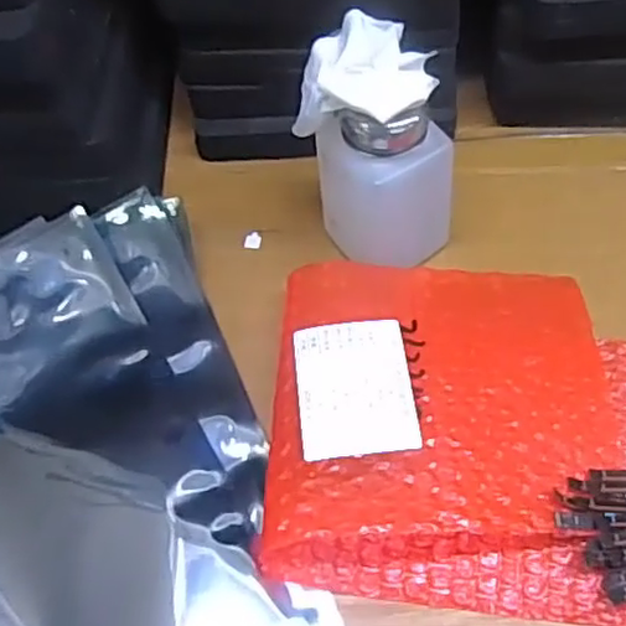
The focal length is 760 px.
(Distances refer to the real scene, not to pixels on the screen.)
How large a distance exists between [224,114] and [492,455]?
0.850ft

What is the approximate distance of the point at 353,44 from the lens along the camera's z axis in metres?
0.348

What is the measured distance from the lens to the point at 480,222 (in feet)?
1.422

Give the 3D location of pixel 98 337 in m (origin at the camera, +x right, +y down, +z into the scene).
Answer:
(-0.104, 0.013, 0.407)

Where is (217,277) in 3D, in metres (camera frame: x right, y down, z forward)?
(-0.047, -0.019, 0.421)

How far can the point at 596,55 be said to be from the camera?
41.2 centimetres

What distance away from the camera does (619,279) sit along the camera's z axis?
1.317 ft

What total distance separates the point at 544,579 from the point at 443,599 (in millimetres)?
46

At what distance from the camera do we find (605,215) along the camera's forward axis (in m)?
0.428

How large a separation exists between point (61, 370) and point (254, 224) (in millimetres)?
128

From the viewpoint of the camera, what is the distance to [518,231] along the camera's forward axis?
430 millimetres

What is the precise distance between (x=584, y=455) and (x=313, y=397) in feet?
0.418

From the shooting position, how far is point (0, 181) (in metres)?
0.414

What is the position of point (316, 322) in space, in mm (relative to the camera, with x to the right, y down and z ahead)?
(4, 5, 366)

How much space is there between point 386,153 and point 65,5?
0.547 ft

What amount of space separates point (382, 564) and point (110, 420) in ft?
0.470

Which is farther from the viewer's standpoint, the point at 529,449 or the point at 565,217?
the point at 565,217

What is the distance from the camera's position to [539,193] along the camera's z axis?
442mm

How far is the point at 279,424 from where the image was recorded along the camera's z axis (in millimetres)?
341

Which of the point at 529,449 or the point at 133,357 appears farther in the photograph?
the point at 133,357
